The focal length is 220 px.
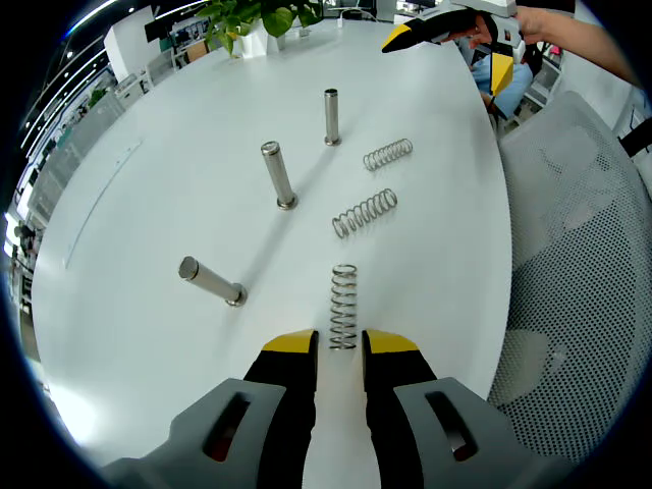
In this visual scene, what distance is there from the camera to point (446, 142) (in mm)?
208

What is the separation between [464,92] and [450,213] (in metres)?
0.339

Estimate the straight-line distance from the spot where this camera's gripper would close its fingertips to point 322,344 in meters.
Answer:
0.014

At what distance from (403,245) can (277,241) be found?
9.2 cm

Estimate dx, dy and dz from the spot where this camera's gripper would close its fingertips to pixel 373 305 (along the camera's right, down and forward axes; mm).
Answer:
(21, -17, 17)

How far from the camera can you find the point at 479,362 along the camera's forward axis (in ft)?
0.358

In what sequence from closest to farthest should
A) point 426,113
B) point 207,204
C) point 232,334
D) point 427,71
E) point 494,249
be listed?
point 232,334 < point 494,249 < point 207,204 < point 426,113 < point 427,71

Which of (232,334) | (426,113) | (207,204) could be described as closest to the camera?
(232,334)

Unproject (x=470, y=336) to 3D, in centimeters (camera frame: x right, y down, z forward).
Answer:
(9.5, 6.8, 11.8)

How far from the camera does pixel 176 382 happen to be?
0.333 feet

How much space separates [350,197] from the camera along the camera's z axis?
6.70 inches

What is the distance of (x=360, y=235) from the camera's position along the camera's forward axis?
0.155 m

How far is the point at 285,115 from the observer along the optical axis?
9.08 inches

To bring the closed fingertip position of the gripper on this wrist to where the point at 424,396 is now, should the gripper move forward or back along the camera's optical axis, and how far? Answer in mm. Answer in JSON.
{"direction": "back", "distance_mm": 64}

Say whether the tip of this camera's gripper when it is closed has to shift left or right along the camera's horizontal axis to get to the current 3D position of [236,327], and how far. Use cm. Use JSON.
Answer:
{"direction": "left", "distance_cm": 6.9}

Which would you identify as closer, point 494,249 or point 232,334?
point 232,334

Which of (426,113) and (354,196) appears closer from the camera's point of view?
(354,196)

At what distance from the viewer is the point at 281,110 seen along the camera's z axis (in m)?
0.238

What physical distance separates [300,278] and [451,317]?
10.8 centimetres

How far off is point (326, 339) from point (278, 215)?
9.8 cm

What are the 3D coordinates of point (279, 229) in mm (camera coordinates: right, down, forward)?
(-41, -7, 158)

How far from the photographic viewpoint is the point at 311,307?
0.132m

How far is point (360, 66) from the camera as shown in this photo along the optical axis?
322 mm

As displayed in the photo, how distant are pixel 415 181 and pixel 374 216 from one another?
0.183 ft

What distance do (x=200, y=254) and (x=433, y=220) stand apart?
189 mm

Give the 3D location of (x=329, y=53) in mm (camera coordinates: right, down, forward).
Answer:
(-13, -451, 379)

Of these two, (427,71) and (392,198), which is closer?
(392,198)
